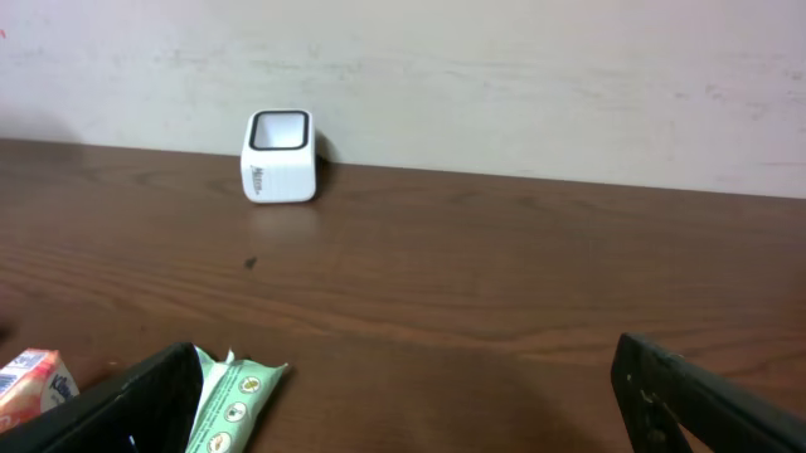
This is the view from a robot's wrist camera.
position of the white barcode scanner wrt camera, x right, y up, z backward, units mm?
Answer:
(-143, 83, -487)
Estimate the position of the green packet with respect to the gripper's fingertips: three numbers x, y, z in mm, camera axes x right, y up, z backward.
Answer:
(-100, -64, -160)
